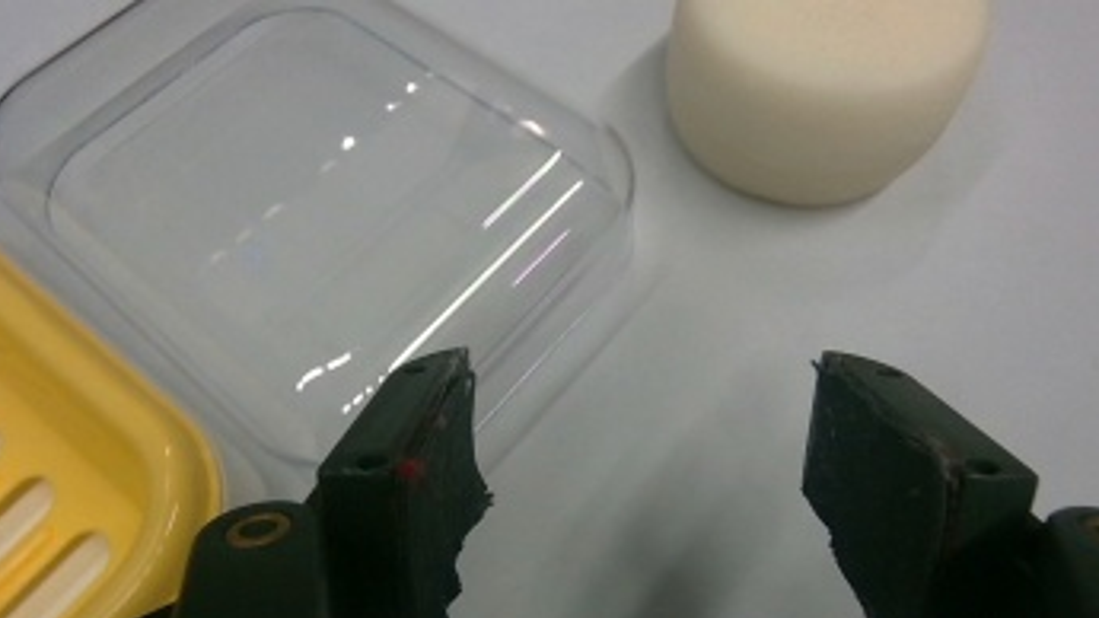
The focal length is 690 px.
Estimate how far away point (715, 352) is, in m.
0.149
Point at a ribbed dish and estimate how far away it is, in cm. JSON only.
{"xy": [17, 479], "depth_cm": 13.7}
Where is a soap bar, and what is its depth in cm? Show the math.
Pixel: (826, 90)
Opposite edges: (667, 103), (960, 103)
Size in the image = 960 - 667 = 293 px
True size ≈ 5.9 cm
Distance = focal length · true size / size in the image = 690 · 5.9 / 293 = 13.9 cm
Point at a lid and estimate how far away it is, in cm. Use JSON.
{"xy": [320, 205], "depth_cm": 16.8}
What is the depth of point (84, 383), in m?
0.109
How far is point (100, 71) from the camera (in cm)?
19.1
